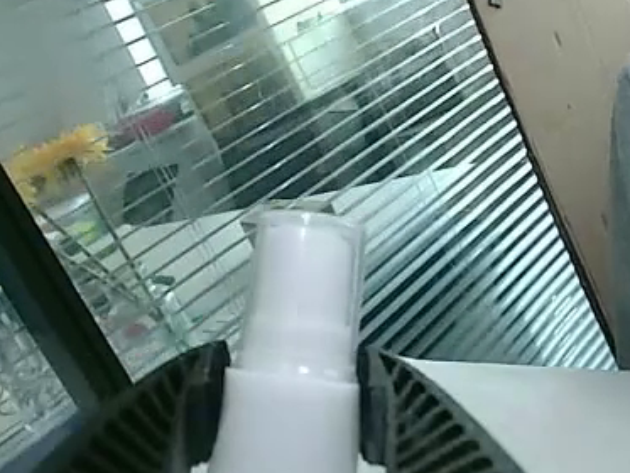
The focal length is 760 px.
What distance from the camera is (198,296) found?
0.806 metres

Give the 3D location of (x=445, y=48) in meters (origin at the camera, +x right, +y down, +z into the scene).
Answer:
(0.176, -0.255, 1.037)

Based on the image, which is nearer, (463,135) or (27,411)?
(27,411)

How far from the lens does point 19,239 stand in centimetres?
65.8

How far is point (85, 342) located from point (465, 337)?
54.4 centimetres

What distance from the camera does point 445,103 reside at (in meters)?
1.035

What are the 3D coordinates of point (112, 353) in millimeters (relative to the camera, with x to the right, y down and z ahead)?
(-188, 109, 705)

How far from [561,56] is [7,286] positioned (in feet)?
2.435

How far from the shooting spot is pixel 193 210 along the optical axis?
0.804 m

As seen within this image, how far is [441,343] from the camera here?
101.2 centimetres

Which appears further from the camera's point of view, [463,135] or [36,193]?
[463,135]

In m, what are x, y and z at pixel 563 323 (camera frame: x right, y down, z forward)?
(0.383, 0.134, 1.177)

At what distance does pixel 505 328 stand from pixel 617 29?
0.455m

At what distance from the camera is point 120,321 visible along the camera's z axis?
0.743 m

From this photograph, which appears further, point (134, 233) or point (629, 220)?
point (134, 233)

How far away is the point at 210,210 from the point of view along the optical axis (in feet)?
2.681

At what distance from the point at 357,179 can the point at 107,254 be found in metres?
0.336

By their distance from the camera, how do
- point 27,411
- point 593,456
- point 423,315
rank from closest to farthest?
point 593,456 < point 27,411 < point 423,315

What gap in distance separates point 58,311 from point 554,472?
439 millimetres

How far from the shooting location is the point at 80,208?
2.391 feet

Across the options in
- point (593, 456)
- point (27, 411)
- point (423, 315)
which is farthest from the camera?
point (423, 315)

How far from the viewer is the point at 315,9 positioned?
910 mm

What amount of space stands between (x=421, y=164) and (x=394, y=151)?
1.97 inches
